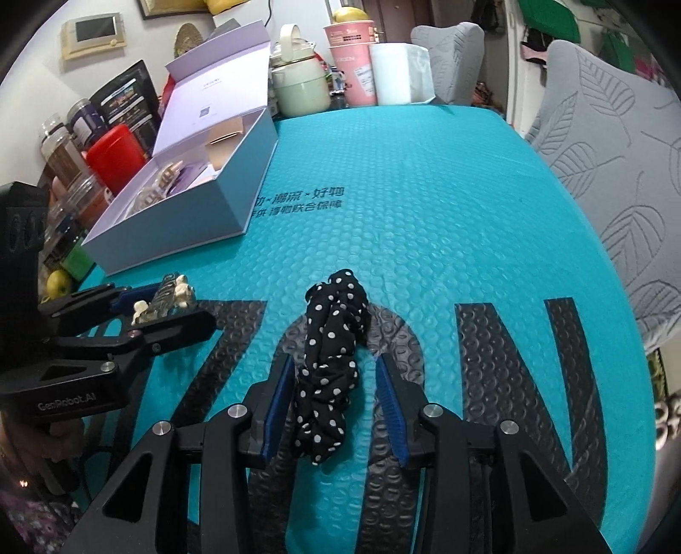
If arms enter from the left and right edges of the photo and the nearer arm always does the grasp, should the left arm take the box at pixel (216, 120)? yes
Would a line sliding down from the top of the photo reach the polka-dot scrunchie before the pink cup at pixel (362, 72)? no
In 'the polka-dot scrunchie is ___ the camera than the pink cup', which phrase, farther from or closer to, would make the sentence right? closer to
Suppose a leash fixed at the camera lets a toy go as far as the pink cup at most. Could the toy get to the polka-dot scrunchie? yes
